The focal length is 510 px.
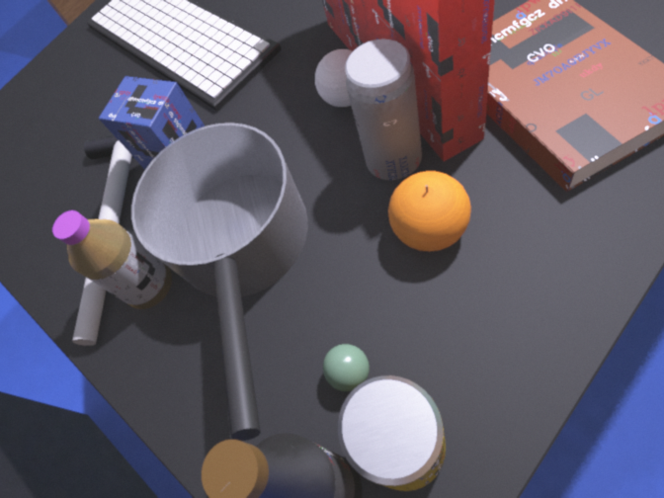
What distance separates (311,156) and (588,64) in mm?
313

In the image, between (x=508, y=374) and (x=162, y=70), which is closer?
(x=508, y=374)

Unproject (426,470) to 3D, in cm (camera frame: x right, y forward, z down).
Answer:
(6.3, 34.6, 14.9)

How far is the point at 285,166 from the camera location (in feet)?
1.65

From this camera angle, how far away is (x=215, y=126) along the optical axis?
0.55 meters

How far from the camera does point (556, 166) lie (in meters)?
0.52

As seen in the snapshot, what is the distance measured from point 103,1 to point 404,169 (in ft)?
2.23

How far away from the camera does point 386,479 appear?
1.136 feet

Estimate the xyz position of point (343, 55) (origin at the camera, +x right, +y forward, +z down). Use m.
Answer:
(0.013, 0.596, -0.225)

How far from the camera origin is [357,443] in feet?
1.18

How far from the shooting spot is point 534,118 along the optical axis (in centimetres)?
53.9

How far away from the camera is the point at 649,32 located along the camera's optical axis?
0.60 meters

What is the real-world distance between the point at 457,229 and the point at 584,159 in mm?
143

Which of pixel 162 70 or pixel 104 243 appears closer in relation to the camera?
pixel 104 243

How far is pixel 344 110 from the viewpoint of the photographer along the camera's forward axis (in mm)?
645

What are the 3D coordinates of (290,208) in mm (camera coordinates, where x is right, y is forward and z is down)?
(-43, 511, -40)

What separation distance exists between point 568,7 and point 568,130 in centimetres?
17.5

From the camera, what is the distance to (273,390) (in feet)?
1.65

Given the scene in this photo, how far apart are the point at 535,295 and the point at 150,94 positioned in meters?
0.45

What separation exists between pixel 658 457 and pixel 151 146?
1.20 metres
